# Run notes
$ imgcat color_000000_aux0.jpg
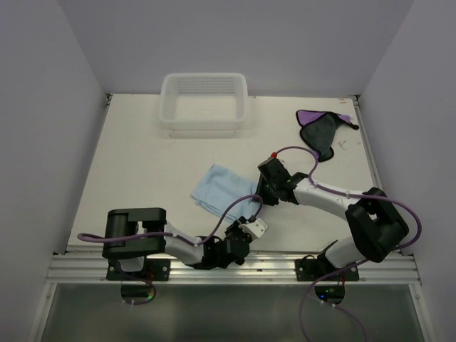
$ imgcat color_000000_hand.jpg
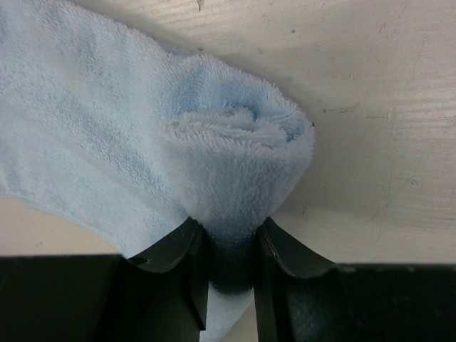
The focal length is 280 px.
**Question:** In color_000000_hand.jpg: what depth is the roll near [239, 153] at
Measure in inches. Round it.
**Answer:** Along the camera's viewing axis, the roll near [239, 153] is 4 in out.

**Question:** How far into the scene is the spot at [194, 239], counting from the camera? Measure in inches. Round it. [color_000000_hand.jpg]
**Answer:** The distance from the camera to the spot at [194, 239] is 4 in.

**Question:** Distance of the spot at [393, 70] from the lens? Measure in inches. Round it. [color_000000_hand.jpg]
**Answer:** From where the picture was taken, the spot at [393, 70] is about 4 in away.

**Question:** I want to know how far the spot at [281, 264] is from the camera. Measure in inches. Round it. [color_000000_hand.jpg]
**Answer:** Looking through the camera, the spot at [281, 264] is about 3 in away.

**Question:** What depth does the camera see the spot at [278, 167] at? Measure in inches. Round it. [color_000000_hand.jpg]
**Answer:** Along the camera's viewing axis, the spot at [278, 167] is 4 in out.

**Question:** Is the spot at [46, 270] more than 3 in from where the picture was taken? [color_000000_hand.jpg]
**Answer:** No.

